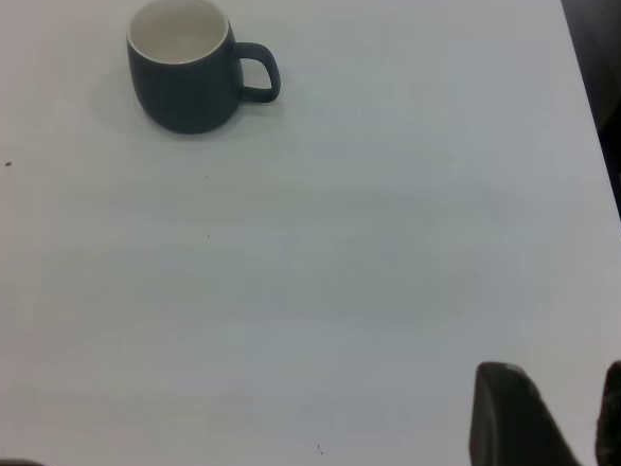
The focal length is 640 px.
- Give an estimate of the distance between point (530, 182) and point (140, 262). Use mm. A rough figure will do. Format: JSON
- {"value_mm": 330}
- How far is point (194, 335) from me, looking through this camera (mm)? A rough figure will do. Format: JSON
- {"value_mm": 480}
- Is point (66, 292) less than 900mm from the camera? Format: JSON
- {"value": true}
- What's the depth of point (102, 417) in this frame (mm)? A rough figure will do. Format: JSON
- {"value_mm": 450}
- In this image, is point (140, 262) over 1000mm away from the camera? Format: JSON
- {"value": false}
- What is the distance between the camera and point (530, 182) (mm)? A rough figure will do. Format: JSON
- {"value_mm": 551}
